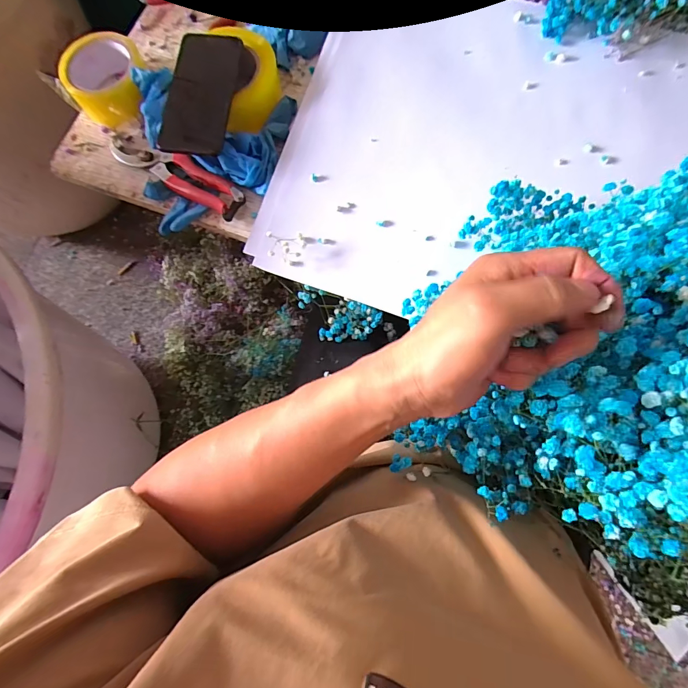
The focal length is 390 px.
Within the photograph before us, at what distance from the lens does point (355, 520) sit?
0.844 ft

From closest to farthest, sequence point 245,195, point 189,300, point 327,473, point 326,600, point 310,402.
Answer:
1. point 326,600
2. point 310,402
3. point 327,473
4. point 245,195
5. point 189,300

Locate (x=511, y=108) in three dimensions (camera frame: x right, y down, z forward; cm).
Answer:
(21.2, -29.8, 49.1)

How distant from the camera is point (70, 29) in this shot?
82.4 cm

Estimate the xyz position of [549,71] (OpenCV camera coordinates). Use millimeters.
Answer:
(266, -353, 503)

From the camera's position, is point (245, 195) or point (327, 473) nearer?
point (327, 473)

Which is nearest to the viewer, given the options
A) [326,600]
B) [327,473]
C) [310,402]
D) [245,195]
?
[326,600]

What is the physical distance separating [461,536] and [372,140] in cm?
45.0

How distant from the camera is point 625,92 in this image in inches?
19.41

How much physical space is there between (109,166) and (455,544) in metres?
0.59

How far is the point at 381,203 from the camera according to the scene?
1.528ft

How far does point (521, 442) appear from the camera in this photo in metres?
0.31

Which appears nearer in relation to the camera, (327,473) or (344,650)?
(344,650)

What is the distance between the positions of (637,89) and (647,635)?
3.759ft

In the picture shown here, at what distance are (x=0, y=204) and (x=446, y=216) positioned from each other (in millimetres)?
1069

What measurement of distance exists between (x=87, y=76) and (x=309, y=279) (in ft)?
1.49

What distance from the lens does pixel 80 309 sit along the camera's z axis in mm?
1131

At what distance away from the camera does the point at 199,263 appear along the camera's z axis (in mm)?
1082

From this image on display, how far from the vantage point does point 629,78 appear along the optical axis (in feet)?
1.63

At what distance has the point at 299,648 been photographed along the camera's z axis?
0.17 m

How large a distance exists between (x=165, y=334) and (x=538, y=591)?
1026 millimetres

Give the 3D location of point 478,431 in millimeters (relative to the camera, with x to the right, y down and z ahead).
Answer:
(109, 71, 316)
